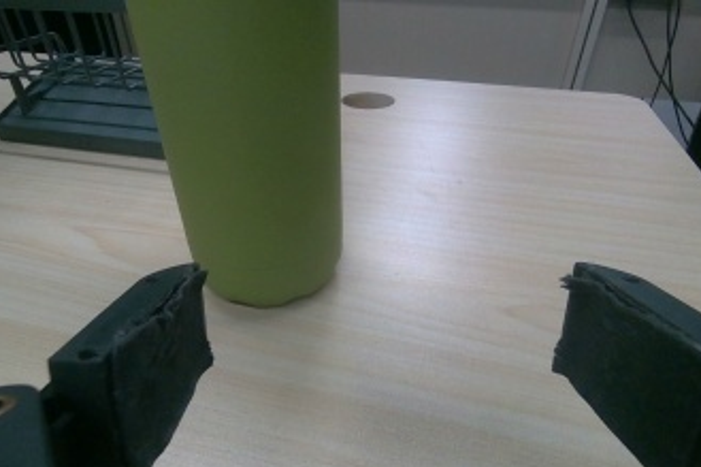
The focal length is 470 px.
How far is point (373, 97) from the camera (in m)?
0.448
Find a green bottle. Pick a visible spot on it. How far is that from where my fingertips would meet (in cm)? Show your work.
Where the fingertips would meet: pixel (377, 282), depth ≈ 11.2 cm
Green bottle: pixel (239, 56), depth ≈ 14.6 cm
Ahead = object depth − fingertip depth = 14.6 − 11.2 = 3.4 cm
Right of the fingertips ≈ -4.1 cm
Down from the fingertips ≈ -6.9 cm
Straight-line distance = √(ahead² + right² + down²) = √(3.4² + (-4.1)² + (-6.9)²) = 8.7 cm
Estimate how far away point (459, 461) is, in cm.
15.0
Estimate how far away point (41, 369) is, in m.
0.179
